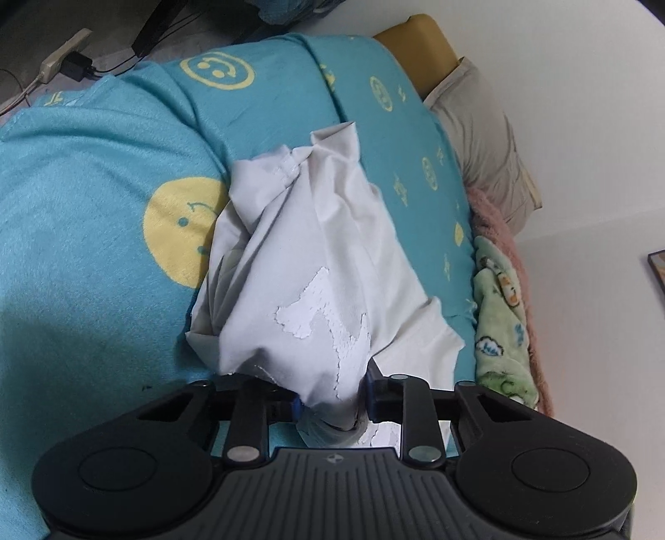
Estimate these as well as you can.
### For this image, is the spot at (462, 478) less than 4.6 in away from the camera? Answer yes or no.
yes

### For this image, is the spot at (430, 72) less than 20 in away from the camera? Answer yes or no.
no

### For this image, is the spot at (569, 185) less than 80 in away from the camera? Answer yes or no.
yes

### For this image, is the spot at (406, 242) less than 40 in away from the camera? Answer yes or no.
yes

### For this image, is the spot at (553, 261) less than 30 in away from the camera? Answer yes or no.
no

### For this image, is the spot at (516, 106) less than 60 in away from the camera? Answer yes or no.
yes

